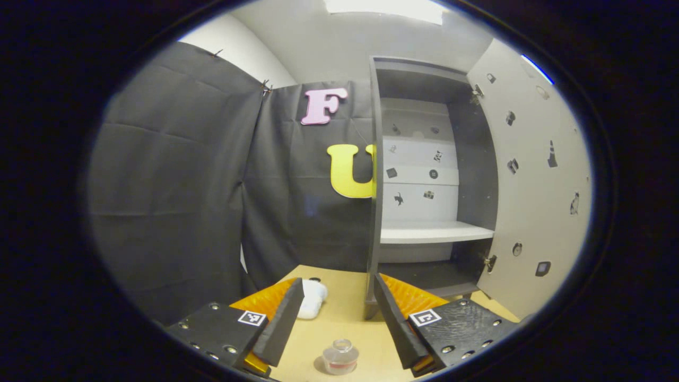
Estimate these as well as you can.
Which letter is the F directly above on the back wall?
The F is above the yellow letter U.
What's the range from the camera to pixel (464, 180)?
56.4 cm.
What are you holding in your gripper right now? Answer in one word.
Nothing
What's the depth of the spot seen at (312, 297) in this frame?
45.2 cm.
Could you tell me how far apart pixel (458, 267) and the spot seen at (312, 297) really are?
57.4 cm.
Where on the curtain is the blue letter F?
The F is pink, not blue.
